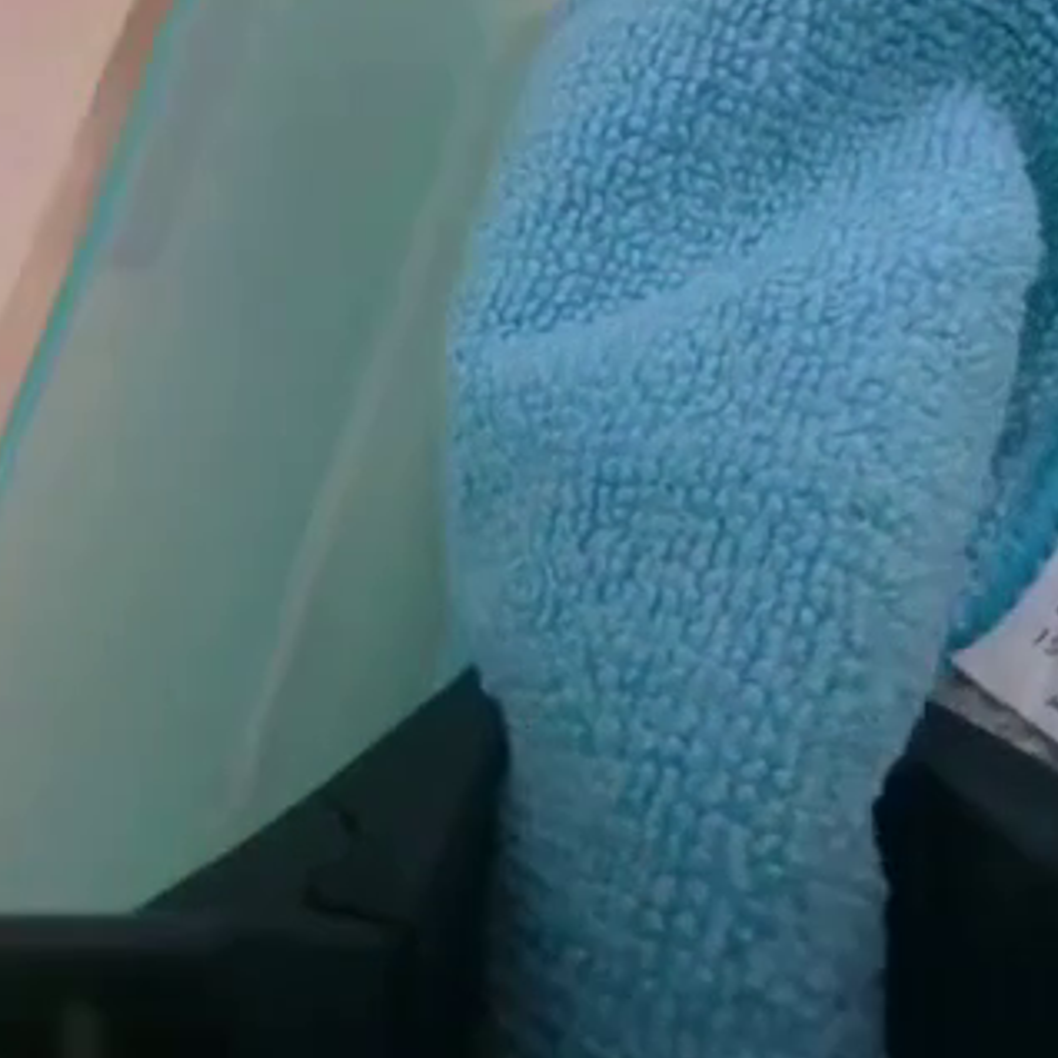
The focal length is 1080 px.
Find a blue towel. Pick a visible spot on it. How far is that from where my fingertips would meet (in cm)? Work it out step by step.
Where the fingertips would meet: at (662, 688), depth: about 10.9 cm
Blue towel: at (896, 124), depth: about 9.5 cm
Forward = object depth - fingertip depth = 9.5 - 10.9 = -1.4 cm
Right of the fingertips: about 1.9 cm
Down from the fingertips: about -5.2 cm
Total distance = sqrt(forward^2 + right^2 + down^2) = sqrt((-1.4)^2 + 1.9^2 + (-5.2)^2) = 5.7 cm
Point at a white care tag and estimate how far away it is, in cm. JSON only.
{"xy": [1036, 663], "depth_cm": 10.5}
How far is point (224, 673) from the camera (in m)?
0.14
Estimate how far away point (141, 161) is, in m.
0.16
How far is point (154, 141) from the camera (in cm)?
15.6
